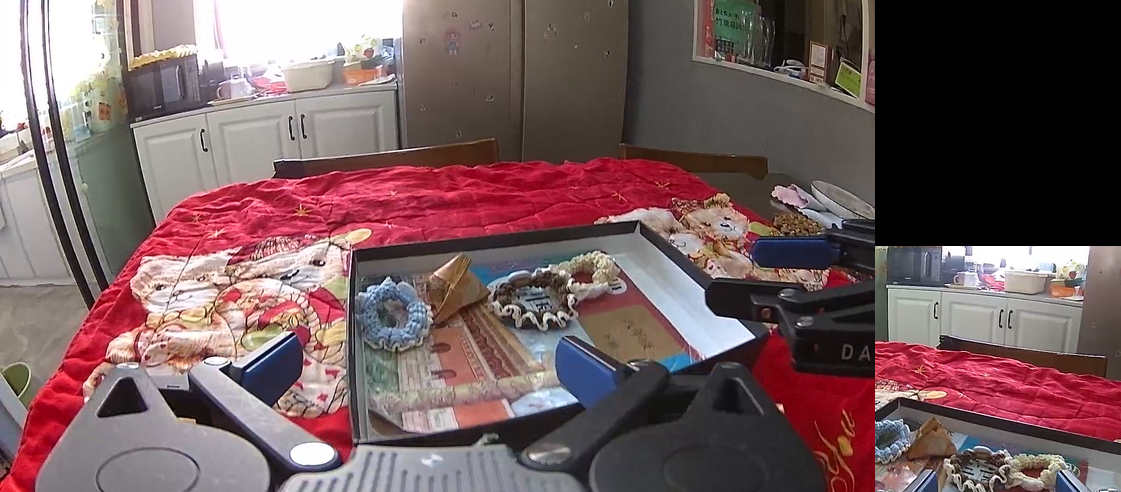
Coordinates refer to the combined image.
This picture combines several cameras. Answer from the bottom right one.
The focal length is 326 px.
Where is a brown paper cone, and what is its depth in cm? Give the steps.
Location: (932, 446)
Endpoints: (905, 457), (948, 433)
Apparent span = sqrt((948 - 905)**2 + (457 - 433)**2) = 49 px
Actual span ~ 5.8 cm
Depth = focal length * actual span / apparent span = 326 * 5.8 / 49 = 38.6 cm
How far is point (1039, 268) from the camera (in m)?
2.031
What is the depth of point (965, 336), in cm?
202.8
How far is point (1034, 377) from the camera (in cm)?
64.0
